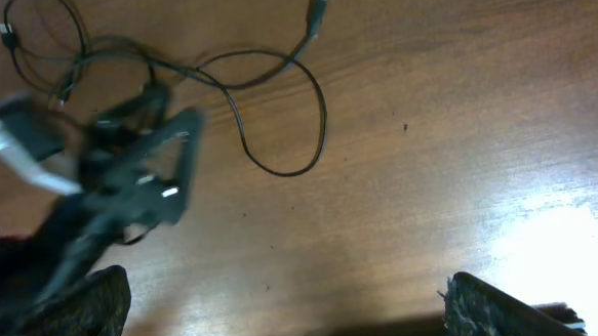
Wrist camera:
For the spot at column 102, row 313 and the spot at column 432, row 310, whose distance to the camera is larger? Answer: the spot at column 432, row 310
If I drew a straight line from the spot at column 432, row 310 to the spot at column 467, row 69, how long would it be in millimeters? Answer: roughly 281 mm
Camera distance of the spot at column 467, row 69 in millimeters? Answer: roughly 346 mm
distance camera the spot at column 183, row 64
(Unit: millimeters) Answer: roughly 408 mm
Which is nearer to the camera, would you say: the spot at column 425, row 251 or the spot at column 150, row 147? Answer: the spot at column 150, row 147
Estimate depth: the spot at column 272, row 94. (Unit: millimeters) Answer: roughly 392 mm
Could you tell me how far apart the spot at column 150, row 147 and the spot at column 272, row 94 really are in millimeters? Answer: roughly 191 mm
